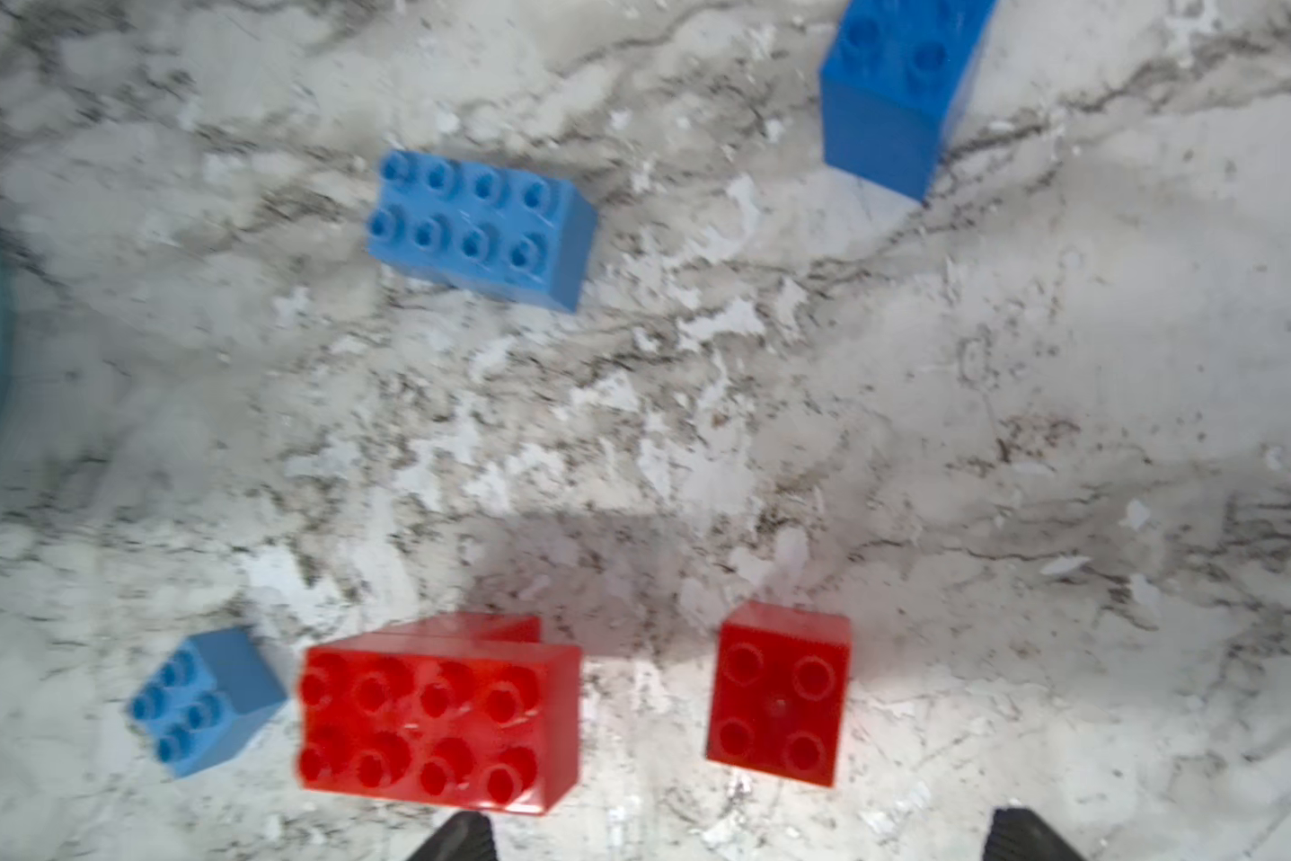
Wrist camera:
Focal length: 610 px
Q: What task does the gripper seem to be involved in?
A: It seems to be picking up or sorting toy building bricks.
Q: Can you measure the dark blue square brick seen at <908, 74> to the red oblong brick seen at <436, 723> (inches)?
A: About 6.8 inches
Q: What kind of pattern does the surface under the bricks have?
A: Marble-like veins and blotches
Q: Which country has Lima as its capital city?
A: Peru
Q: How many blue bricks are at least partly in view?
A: There are three blue bricks in view.
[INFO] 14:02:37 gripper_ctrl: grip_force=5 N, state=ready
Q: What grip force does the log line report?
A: 5 N
